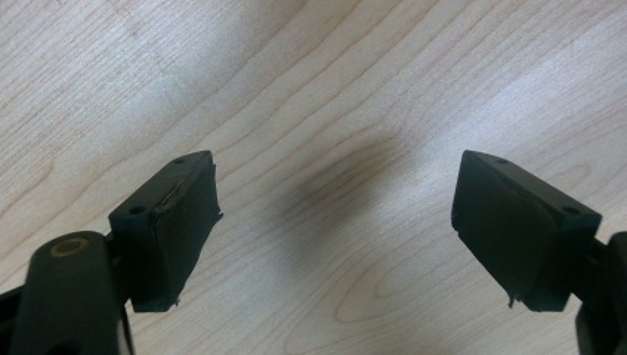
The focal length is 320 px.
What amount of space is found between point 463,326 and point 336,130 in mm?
107

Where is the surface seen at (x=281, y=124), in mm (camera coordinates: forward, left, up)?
(132, 13, 22)

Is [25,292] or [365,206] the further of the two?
[365,206]

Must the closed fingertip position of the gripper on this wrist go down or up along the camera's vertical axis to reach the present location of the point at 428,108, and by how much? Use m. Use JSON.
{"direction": "up", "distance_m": 0.030}

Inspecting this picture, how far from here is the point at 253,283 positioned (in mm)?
145

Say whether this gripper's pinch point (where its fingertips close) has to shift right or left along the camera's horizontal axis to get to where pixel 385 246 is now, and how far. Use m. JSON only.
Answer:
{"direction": "right", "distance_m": 0.021}

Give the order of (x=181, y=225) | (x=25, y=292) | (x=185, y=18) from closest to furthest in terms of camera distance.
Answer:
(x=25, y=292)
(x=181, y=225)
(x=185, y=18)

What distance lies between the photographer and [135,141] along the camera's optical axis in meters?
0.134

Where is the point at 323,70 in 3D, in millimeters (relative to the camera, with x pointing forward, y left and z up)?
(127, -4, 43)

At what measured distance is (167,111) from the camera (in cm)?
13.1

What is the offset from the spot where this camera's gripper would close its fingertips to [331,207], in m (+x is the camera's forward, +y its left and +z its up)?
(0.026, 0.002, -0.011)

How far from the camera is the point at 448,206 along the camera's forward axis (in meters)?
0.136

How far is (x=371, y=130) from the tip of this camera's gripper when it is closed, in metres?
0.032

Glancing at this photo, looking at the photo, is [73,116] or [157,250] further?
[73,116]

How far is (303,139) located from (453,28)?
0.237 ft

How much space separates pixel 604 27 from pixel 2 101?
0.241 m

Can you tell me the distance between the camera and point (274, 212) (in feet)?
0.454

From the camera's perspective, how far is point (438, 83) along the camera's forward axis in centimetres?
12.7

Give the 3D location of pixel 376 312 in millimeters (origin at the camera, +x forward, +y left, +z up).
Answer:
(146, -29, -62)

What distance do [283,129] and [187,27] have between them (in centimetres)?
5.5

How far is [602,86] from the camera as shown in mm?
126

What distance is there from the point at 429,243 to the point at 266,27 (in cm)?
11.2

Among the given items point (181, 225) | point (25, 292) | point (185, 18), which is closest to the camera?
point (25, 292)

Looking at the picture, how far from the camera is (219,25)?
125 millimetres

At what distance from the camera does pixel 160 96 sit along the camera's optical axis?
0.130 m

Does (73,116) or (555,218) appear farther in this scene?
(73,116)

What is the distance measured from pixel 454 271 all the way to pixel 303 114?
9.5cm
